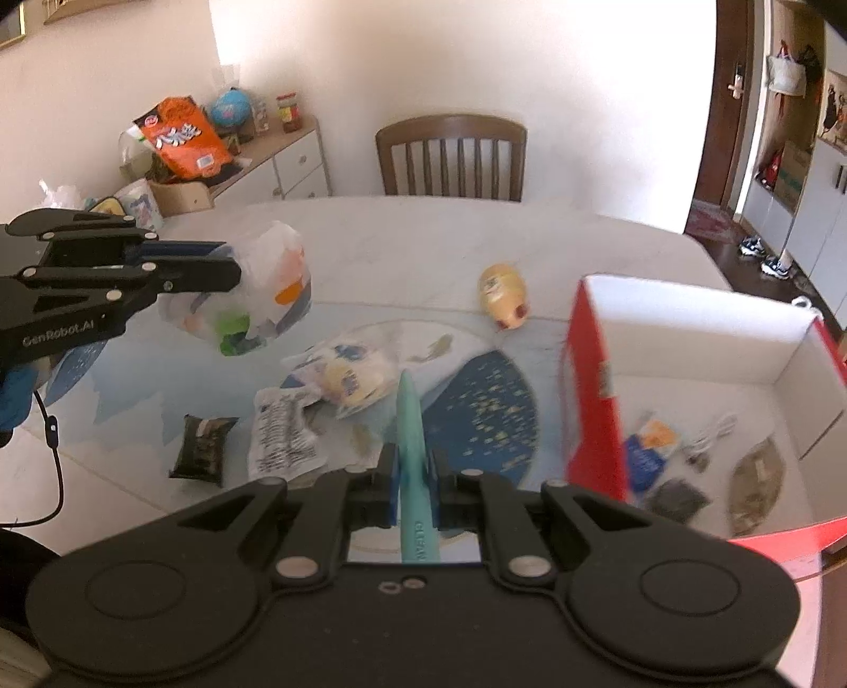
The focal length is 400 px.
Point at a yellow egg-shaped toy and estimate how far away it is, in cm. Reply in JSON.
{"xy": [501, 282], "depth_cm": 38.9}
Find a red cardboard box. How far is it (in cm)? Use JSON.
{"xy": [686, 354], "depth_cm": 31.5}
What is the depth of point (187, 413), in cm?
36.5
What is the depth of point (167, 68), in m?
0.774
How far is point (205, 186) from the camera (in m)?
0.732
